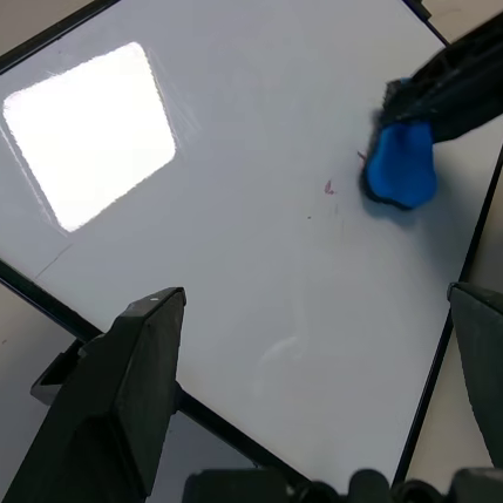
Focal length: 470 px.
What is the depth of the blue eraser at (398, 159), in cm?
25.5
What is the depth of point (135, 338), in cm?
9.1
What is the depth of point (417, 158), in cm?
24.8
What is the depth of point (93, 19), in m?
0.186
